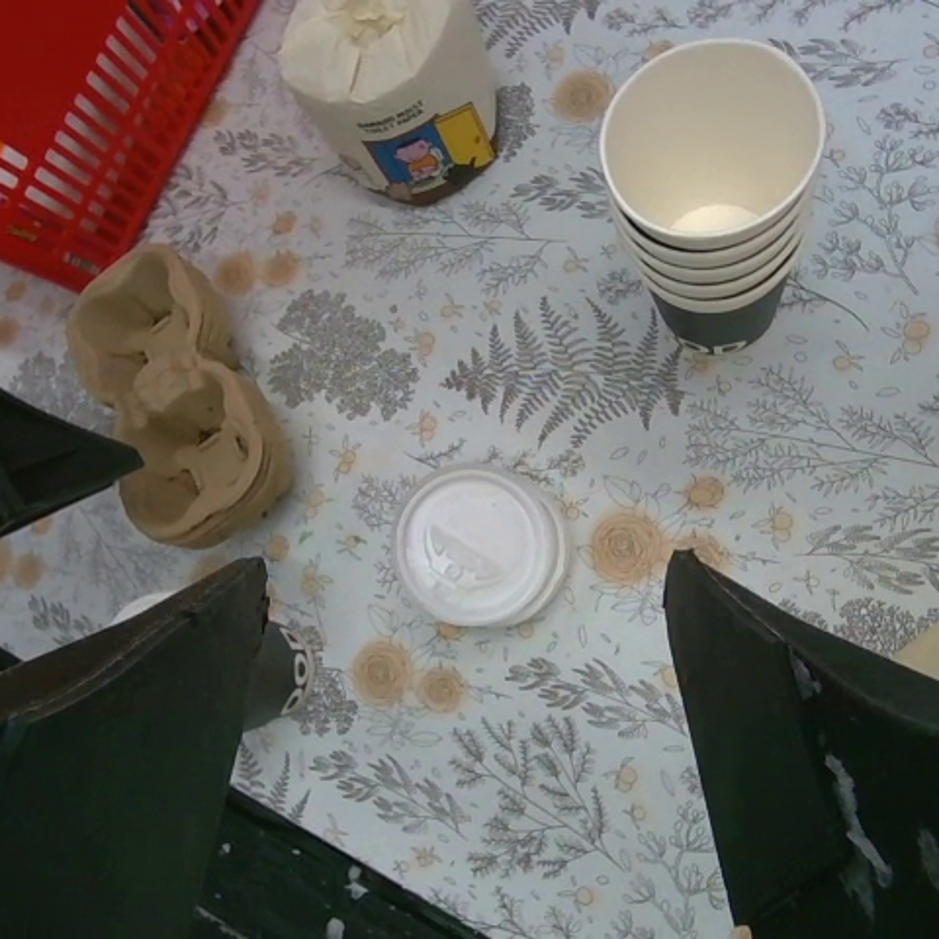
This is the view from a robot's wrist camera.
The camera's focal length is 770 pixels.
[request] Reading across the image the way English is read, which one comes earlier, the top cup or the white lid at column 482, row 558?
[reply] the white lid
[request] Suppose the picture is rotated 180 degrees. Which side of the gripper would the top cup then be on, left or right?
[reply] left
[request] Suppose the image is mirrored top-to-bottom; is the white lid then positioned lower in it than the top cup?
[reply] no
